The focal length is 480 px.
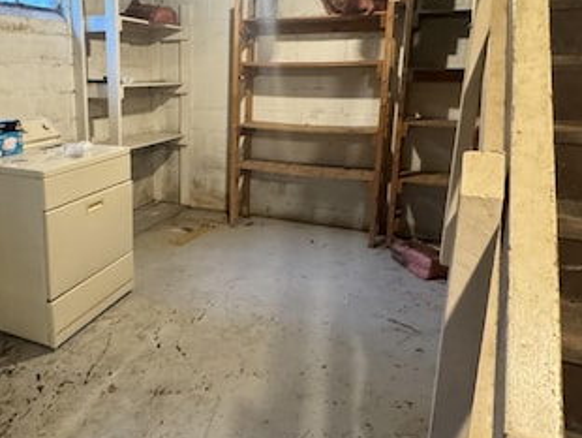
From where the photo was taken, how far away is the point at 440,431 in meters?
1.10

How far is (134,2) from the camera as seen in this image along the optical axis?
134 inches

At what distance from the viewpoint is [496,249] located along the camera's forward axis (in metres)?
0.85

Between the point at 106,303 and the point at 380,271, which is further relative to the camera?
the point at 380,271

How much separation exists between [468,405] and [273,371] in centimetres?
123

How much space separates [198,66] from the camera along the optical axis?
13.2 feet

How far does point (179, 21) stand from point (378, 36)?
5.33ft

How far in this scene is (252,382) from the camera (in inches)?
81.4

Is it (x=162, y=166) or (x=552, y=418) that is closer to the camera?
(x=552, y=418)

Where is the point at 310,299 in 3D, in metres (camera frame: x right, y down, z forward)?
(0.07, 0.44, 2.84)

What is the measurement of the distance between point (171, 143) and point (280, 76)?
1.17 m

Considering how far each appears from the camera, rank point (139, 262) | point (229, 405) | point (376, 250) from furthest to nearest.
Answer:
point (376, 250)
point (139, 262)
point (229, 405)

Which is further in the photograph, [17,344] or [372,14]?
[372,14]

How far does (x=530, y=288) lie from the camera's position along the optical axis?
66cm

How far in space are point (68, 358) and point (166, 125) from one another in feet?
8.71

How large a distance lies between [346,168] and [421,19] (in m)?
1.19

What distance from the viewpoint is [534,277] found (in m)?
0.67

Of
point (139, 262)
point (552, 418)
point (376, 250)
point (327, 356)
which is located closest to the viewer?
point (552, 418)

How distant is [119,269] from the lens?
247 cm

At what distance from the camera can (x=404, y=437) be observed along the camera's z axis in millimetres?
1907

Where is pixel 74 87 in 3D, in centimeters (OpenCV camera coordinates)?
(-149, -91, 297)

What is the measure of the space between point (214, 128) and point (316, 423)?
2843mm

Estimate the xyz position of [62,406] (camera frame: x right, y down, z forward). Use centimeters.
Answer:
(-88, 72, 174)
